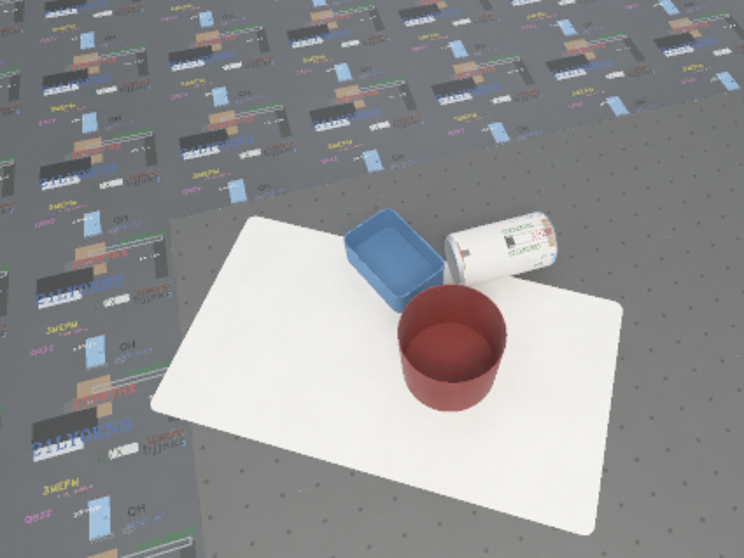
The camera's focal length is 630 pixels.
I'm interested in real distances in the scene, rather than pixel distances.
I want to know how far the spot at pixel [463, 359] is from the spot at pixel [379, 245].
roughly 18.5 centimetres
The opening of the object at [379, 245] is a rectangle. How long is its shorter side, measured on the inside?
roughly 7.2 centimetres
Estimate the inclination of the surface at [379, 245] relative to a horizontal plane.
roughly 1°
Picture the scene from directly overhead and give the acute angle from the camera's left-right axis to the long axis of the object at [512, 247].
roughly 15°
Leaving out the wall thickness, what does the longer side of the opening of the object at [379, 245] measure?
roughly 10.9 centimetres
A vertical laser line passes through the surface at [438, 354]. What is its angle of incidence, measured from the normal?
roughly 0°
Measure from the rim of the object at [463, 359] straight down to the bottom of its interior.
roughly 8.4 centimetres
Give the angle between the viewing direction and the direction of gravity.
roughly 31°
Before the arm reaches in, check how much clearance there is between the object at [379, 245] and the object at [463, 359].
roughly 3.1 centimetres
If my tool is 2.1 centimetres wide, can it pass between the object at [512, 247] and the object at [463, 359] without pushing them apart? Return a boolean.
true
